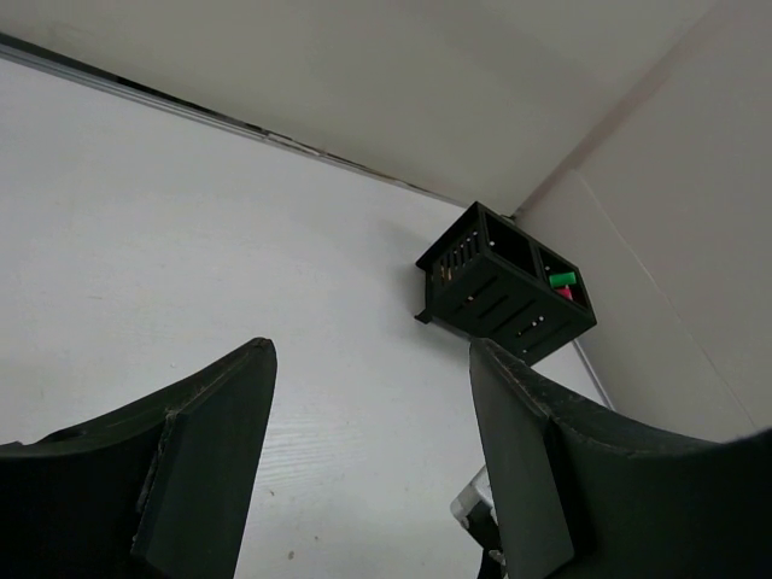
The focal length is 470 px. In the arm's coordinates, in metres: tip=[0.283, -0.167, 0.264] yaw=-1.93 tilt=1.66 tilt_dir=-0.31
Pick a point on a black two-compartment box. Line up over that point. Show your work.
Black two-compartment box: at (502, 288)
Spot straight below the gripper: (163, 555)
Error right in the picture ≈ 0.260 m
Error up in the picture ≈ 0.295 m
Picture right, in the arm's axes = (cos(yaw), sin(yaw)) = (cos(-1.93), sin(-1.93)) = (-0.352, -0.936)
Picture up, in the arm's axes = (-sin(yaw), cos(yaw)) = (0.936, -0.352)
Move = error right * picture right + error up * picture up = 0.260 * (-0.352, -0.936) + 0.295 * (0.936, -0.352) = (0.185, -0.347) m
Goal = tip + move = (0.283, -0.167) + (0.185, -0.347) = (0.468, -0.514) m
Length of the move = sqrt(0.185^2 + (-0.347)^2) = 0.393 m
Already lined up (within 0.02 m)? 0.393 >= 0.02, so no
